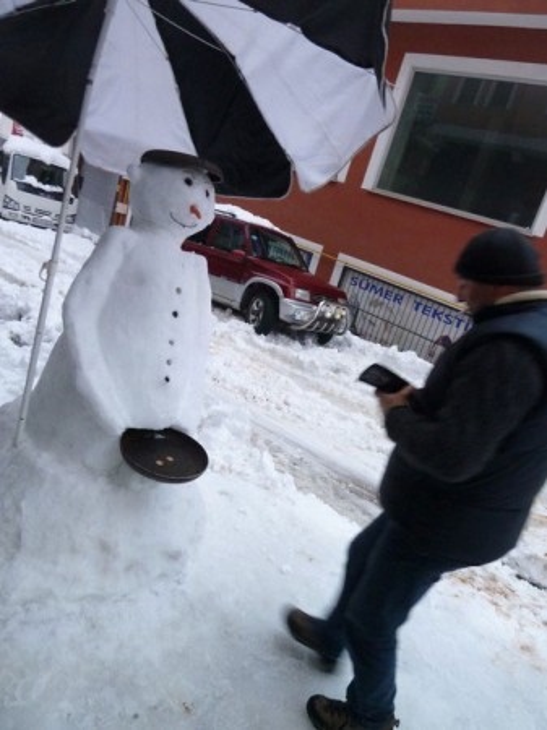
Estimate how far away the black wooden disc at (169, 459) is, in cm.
230.3
